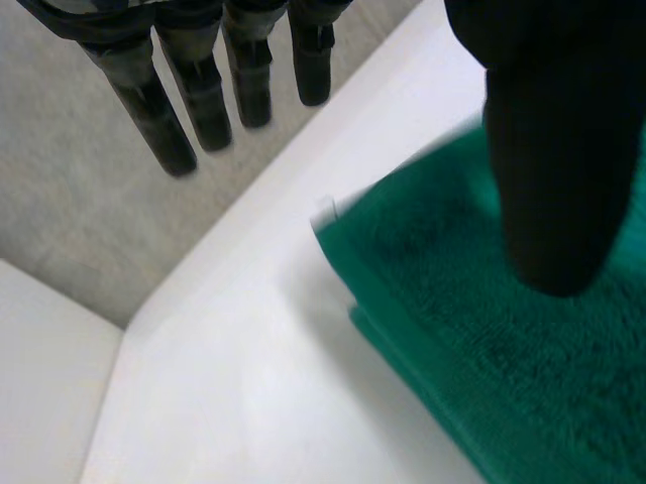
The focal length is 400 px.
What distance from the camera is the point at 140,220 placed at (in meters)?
0.595

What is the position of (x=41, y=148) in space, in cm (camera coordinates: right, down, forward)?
(-37.1, -12.7, 51.6)

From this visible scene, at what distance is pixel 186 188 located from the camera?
60.1 cm

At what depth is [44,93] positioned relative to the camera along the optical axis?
1.631 feet

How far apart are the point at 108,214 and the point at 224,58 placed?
0.281m

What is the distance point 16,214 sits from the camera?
0.532 meters

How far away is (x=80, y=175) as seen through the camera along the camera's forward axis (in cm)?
54.4

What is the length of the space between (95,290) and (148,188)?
7.07 inches

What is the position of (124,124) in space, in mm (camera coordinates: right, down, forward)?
(-275, -167, 543)

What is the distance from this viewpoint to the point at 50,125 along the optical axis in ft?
1.677

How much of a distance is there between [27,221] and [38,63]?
0.681 feet

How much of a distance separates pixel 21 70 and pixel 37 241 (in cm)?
22.4

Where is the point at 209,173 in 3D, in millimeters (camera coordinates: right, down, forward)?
(-175, -109, 605)

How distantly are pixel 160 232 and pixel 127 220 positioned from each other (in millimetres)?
50

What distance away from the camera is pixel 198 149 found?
587 mm

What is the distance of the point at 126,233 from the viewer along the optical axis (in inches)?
23.38

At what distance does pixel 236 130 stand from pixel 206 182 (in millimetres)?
91

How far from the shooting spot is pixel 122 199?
1.888ft
